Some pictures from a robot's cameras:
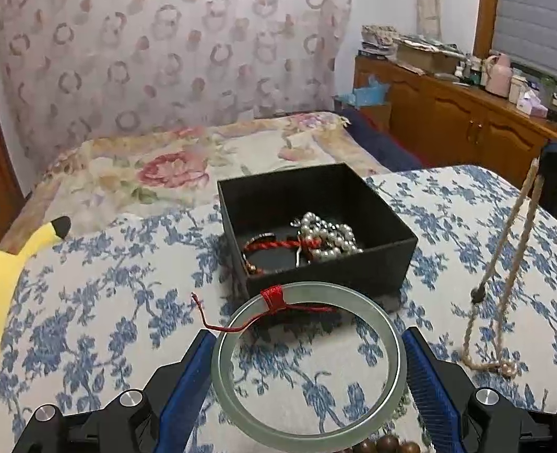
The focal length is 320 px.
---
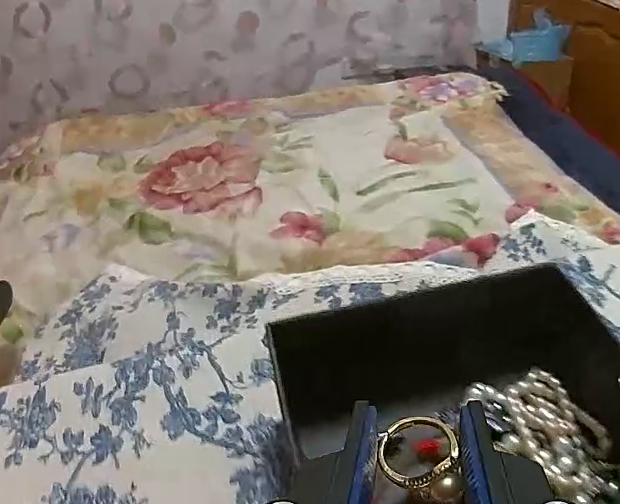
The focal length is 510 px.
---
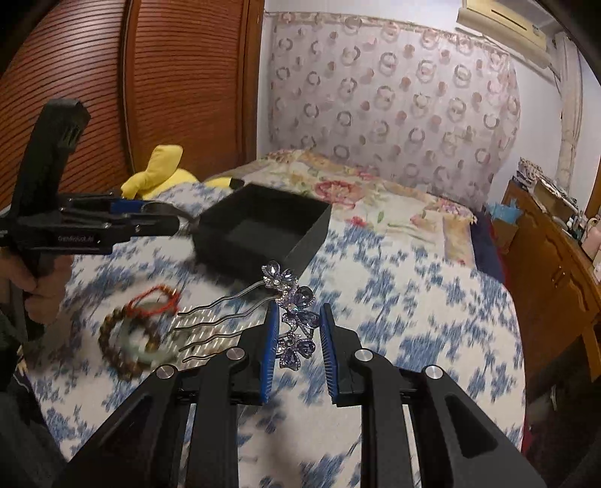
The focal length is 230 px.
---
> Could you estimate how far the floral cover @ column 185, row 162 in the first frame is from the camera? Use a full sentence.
Relative to the camera, the floral cover @ column 185, row 162 in the first frame sits at a depth of 111.2 cm.
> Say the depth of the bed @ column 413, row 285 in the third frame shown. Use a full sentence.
Looking through the camera, the bed @ column 413, row 285 in the third frame shown is about 26.2 cm away.
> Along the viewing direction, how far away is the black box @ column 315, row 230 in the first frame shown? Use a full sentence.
Along the camera's viewing axis, the black box @ column 315, row 230 in the first frame shown is 27.5 cm out.
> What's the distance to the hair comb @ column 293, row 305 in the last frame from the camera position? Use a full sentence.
The estimated depth of the hair comb @ column 293, row 305 in the last frame from the camera is 12.6 cm.
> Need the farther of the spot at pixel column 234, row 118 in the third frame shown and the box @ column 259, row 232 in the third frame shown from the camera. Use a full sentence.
Between the box @ column 259, row 232 in the third frame shown and the spot at pixel column 234, row 118 in the third frame shown, the one that lies farther from the camera is the spot at pixel column 234, row 118 in the third frame shown.
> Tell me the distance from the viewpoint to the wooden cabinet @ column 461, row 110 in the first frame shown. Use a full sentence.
The wooden cabinet @ column 461, row 110 in the first frame shown lies at roughly 136.2 cm from the camera.
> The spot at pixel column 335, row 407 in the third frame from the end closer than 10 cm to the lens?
no
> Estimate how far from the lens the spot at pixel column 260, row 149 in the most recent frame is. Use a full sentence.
Seen from the camera, the spot at pixel column 260, row 149 in the most recent frame lies at a depth of 228.6 cm.
